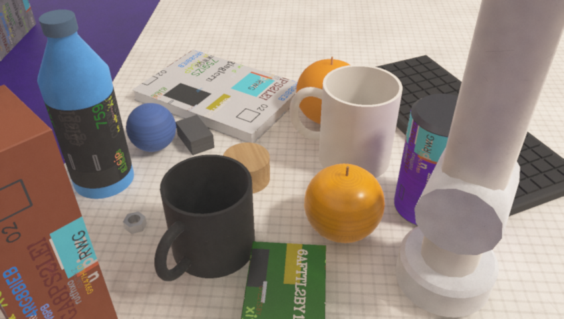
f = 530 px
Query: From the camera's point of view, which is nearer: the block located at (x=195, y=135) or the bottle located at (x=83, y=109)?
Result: The bottle.
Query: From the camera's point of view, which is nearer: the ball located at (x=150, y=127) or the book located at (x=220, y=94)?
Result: The ball.
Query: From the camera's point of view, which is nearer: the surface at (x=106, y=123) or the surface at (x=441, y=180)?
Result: The surface at (x=441, y=180).
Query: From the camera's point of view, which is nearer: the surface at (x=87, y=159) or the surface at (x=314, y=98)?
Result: The surface at (x=87, y=159).
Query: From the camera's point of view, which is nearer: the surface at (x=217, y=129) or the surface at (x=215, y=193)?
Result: The surface at (x=215, y=193).
